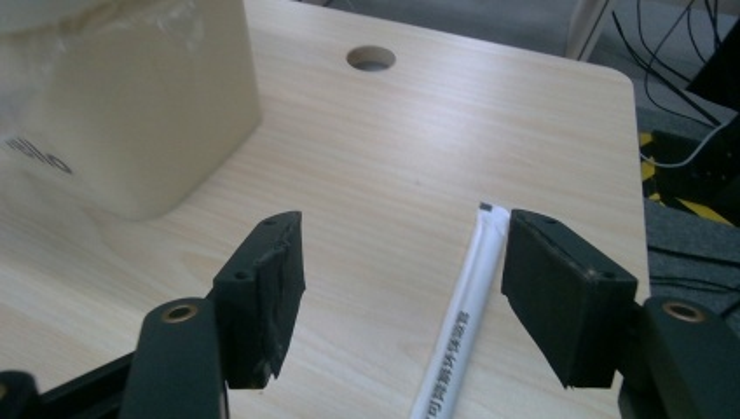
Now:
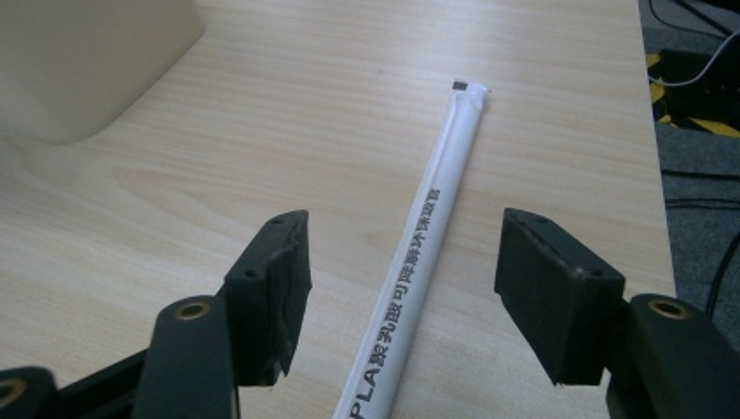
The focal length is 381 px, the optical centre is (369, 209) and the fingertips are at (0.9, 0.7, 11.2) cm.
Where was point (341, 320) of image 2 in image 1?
out of view
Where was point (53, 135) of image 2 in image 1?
[128, 211]
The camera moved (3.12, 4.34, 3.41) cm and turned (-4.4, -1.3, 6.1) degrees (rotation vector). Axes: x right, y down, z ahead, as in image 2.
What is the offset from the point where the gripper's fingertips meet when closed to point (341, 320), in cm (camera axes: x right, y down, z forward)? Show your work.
In image 1: out of view, so can't triangulate
Estimated depth: about 15.6 cm
Right of the camera = (x - centre x) * depth / focal length = (341 - 369) * 15.6 / 381 = -1.1 cm
Down from the camera = (y - centre y) * depth / focal length = (320 - 209) * 15.6 / 381 = 4.5 cm
From the fingertips = (right, down, depth) - fingertips = (-1.1, 4.5, 15.6) - (0.9, 0.7, 11.2) = (-2.0, 3.8, 4.4) cm
Between the fingers? no
